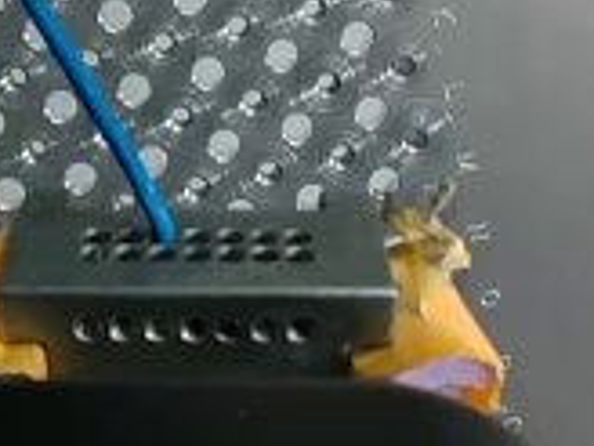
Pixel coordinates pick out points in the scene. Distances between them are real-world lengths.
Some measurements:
Straight-line distance, the spot at x=592, y=389 to the spot at x=490, y=81: 9.7 centimeters.
The camera sees the spot at x=490, y=81 at a depth of 29.4 centimeters.
The camera is separated from the spot at x=273, y=197 by 29.8 centimeters.
